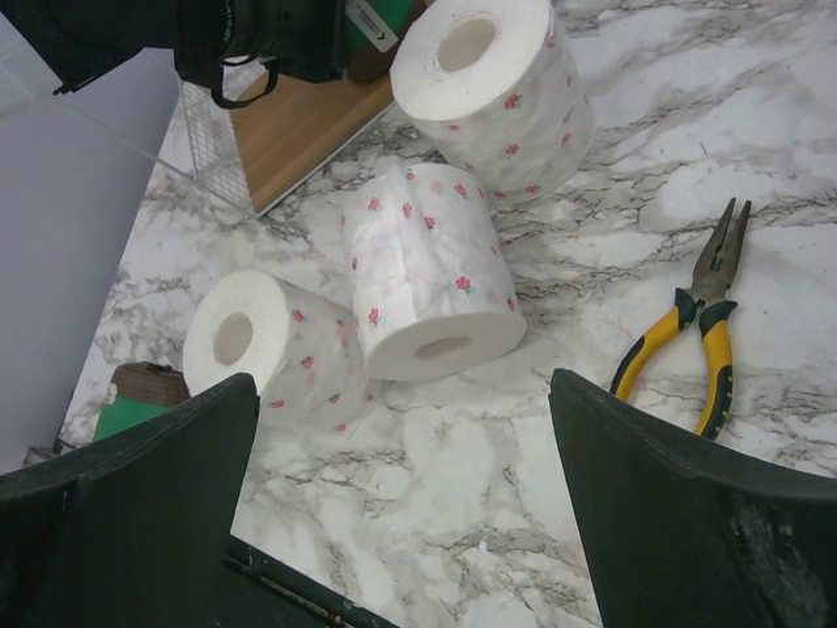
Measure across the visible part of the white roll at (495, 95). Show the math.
True size ≈ 11.0 cm
Opposite edges: (414, 124), (574, 67)
Size in the image = sqrt((574 - 414)^2 + (124 - 67)^2) = 170 px
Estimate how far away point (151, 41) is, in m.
0.27
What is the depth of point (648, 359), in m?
0.32
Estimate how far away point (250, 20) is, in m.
0.30
